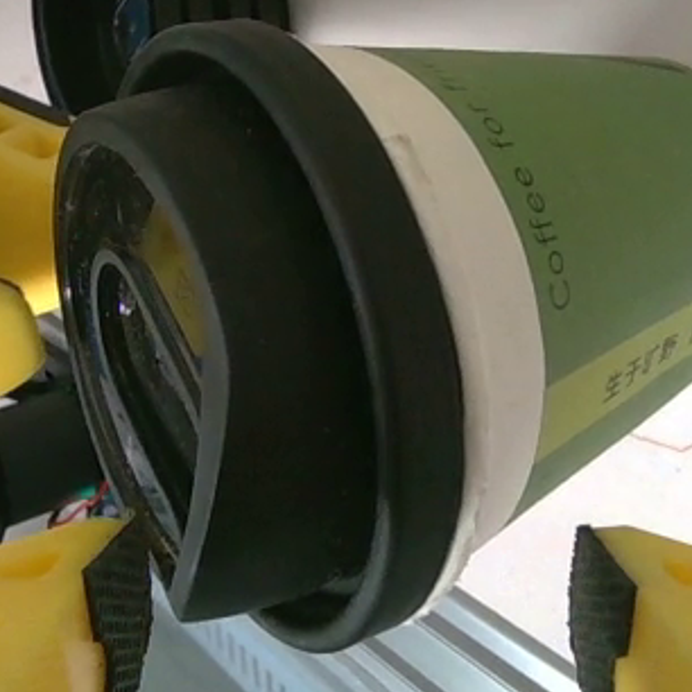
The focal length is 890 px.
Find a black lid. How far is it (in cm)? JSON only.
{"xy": [274, 394], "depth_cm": 9.1}
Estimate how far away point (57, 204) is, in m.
0.123
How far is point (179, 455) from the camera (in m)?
0.121
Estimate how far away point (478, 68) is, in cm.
12.9
